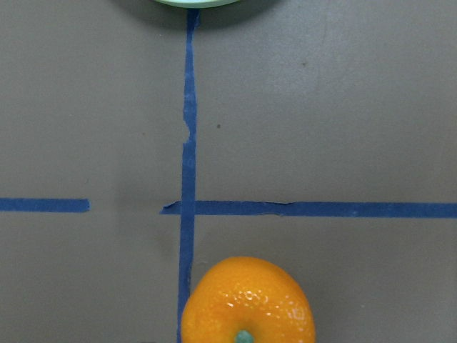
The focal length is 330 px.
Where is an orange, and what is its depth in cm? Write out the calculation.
Pixel: (248, 294)
Endpoints: (188, 299), (306, 299)
Size in pixels = 306 − 188 = 118 px
Physical size ≈ 6.6 cm
Distance from the camera = focal length × physical size / size in pixels = 330 × 6.6 / 118 = 18.5 cm
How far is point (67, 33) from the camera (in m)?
0.252
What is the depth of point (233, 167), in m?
0.230
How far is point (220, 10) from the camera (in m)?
0.242
